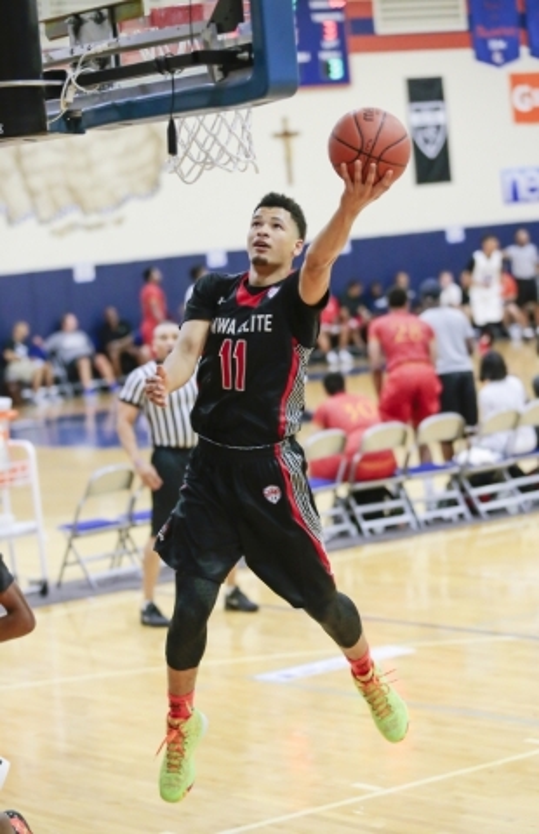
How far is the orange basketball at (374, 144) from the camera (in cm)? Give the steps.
Edges: (328, 144), (410, 144)
Actual span ≈ 26.8 cm
Span in the image = 410 - 328 = 82 px
Focal length ≈ 1590 px
Depth = focal length * actual span / span in the image = 1590 * 26.8 / 82 = 519.7 cm
